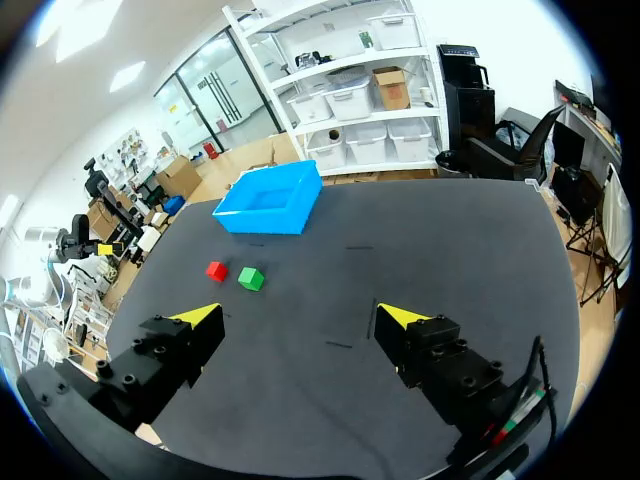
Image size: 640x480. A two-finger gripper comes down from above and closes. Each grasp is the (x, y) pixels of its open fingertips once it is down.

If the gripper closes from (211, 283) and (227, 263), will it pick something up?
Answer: Yes

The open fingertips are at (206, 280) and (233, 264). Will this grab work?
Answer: Yes

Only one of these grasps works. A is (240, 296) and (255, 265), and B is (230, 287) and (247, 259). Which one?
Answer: A

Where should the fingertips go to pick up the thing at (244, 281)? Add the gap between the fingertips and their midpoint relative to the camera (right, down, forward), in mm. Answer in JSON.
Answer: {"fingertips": [[242, 297], [260, 265]], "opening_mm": 72, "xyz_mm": [-103, 87, 372]}

